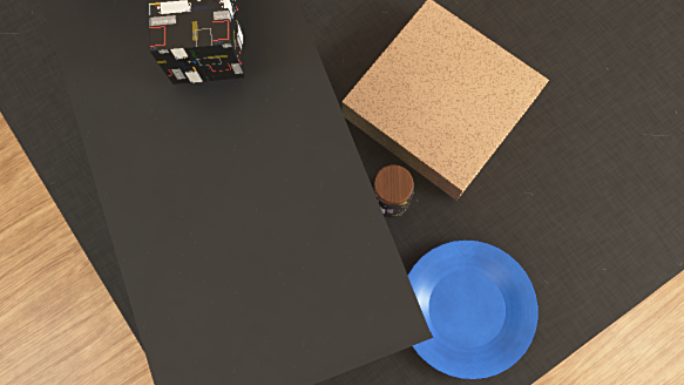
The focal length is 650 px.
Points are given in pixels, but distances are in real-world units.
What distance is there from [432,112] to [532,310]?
1.121ft

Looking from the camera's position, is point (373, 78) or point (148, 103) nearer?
point (148, 103)

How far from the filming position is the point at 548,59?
110.4cm

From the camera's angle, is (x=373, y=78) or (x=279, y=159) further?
(x=373, y=78)

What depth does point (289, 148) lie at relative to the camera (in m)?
0.587

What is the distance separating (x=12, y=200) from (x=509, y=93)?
1.470 meters

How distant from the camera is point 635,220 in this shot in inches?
40.75

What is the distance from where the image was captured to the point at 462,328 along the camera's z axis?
3.276 ft

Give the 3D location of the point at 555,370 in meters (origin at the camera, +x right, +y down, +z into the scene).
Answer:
(0.560, 0.466, 1.694)

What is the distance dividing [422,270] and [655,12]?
610 mm

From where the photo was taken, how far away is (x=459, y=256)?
101.6cm

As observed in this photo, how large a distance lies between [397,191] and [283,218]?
404mm

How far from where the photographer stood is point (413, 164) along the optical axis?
1.047 meters

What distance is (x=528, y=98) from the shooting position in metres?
1.020

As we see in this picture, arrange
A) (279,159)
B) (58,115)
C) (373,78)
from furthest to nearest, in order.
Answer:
(58,115), (373,78), (279,159)

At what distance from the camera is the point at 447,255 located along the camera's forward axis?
3.328 feet

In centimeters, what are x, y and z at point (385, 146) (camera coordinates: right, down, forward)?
(7.2, -7.7, 106.6)
